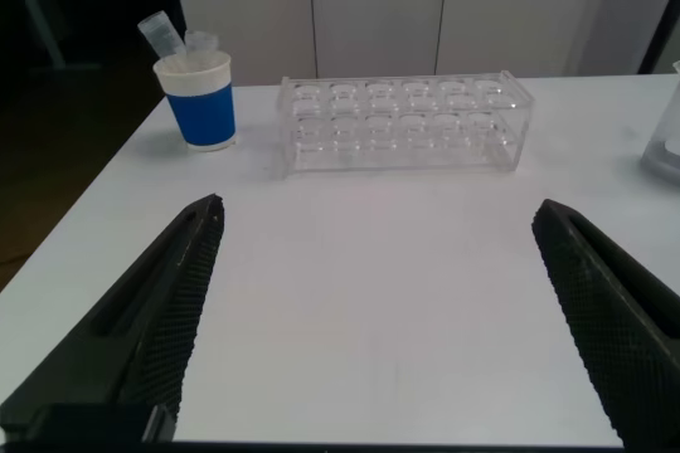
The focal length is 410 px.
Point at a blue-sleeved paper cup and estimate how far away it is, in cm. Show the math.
Location: (198, 89)
Endpoints: (170, 104), (232, 99)
Apparent span = sqrt((232 - 170)^2 + (104 - 99)^2) = 62 px
Physical span: about 6.3 cm
Distance = focal length * physical span / apparent span = 410 * 6.3 / 62 = 41.7 cm
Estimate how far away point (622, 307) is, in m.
0.080
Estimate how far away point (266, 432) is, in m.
0.226
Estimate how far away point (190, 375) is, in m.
0.253
